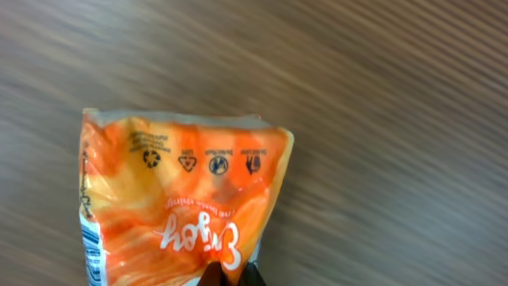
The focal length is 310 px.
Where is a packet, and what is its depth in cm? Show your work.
Position in the image: (182, 172)
Edge pixels: (80, 222), (263, 229)
Apparent span = √((263 - 80)² + (229 - 222)²) = 183 px
Real span ≈ 4.8 cm
Depth = focal length · real span / apparent span = 310 · 4.8 / 183 = 8.1 cm
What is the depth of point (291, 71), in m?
0.091
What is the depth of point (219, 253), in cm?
8.2
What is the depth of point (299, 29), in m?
0.088
